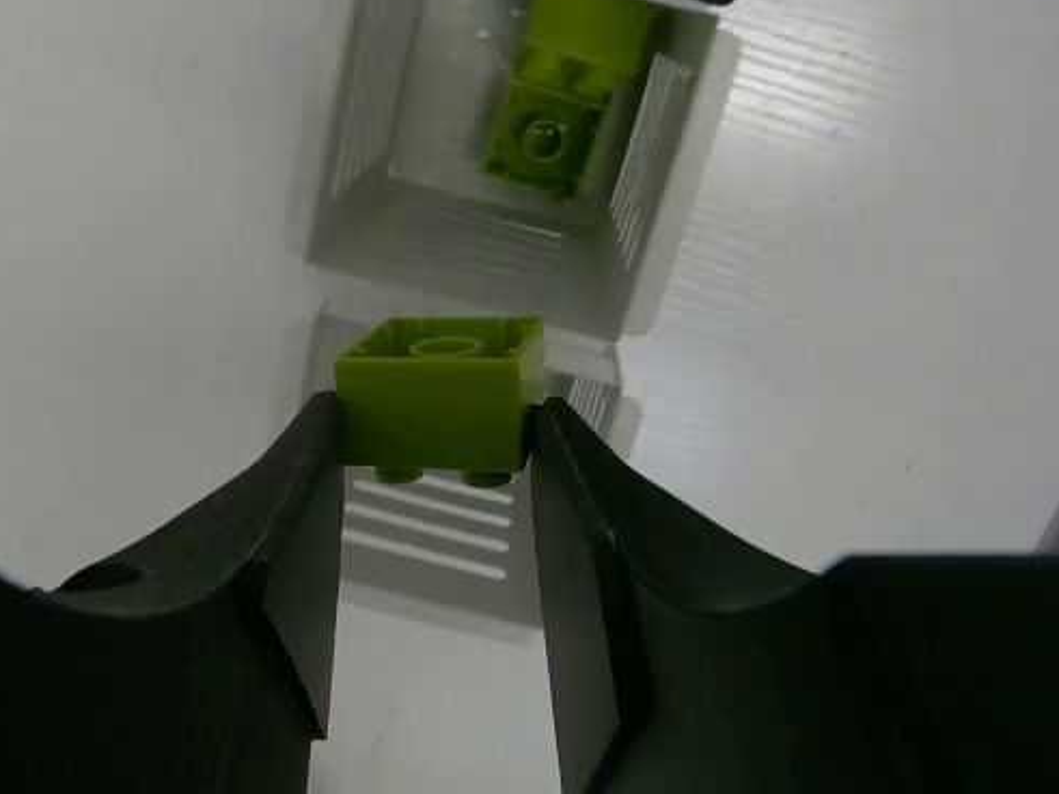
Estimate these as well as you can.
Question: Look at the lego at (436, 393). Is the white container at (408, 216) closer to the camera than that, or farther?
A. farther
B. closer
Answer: A

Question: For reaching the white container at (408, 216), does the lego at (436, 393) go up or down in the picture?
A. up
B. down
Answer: A

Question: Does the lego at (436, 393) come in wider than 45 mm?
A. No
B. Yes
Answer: A

